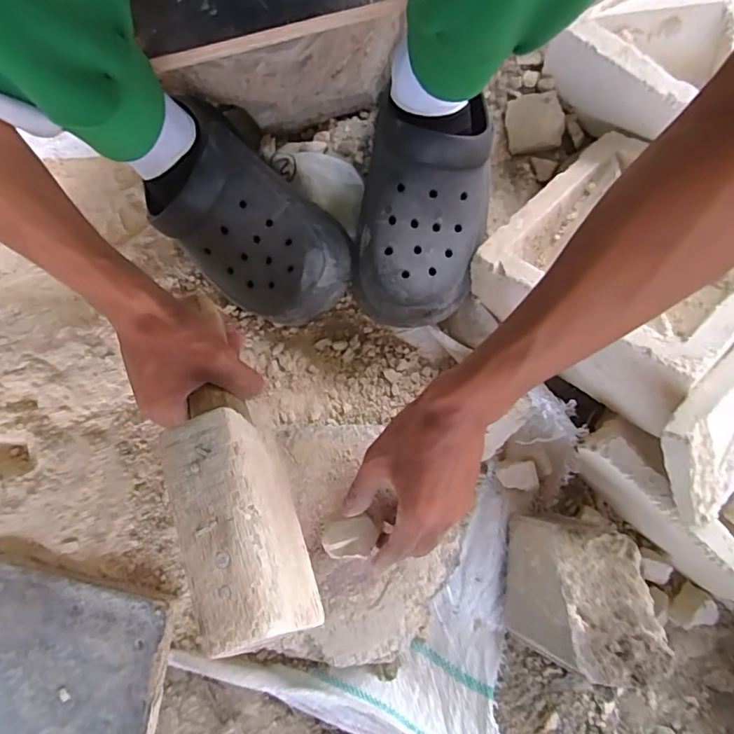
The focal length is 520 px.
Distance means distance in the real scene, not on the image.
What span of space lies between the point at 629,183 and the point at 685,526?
286 mm

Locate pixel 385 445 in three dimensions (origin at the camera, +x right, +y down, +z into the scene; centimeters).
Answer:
(1.3, 5.6, 36.9)

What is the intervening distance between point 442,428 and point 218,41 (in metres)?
0.353

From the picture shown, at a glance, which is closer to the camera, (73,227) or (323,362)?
(73,227)

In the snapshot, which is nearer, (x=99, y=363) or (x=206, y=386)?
(x=206, y=386)

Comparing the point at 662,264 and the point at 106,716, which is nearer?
the point at 662,264

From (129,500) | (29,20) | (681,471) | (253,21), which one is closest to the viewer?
(29,20)

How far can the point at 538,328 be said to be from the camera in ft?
0.959

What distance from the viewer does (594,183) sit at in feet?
1.543

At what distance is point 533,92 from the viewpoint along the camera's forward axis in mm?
524

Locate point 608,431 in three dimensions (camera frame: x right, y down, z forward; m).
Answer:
(0.197, 0.053, 0.421)

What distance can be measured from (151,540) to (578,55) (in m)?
0.581

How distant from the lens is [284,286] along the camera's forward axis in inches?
17.51

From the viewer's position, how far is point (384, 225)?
442 millimetres

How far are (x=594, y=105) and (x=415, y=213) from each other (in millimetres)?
221

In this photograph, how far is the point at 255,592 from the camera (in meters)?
0.285

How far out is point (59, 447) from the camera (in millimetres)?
465

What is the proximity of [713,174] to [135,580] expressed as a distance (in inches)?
19.98

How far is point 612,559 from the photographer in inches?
16.16

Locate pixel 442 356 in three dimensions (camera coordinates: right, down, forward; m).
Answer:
(0.074, -0.011, 0.505)

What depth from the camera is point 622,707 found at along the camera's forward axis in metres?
0.481

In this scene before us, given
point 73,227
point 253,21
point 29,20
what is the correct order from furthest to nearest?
point 253,21 → point 73,227 → point 29,20

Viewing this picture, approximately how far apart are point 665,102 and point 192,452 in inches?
18.10
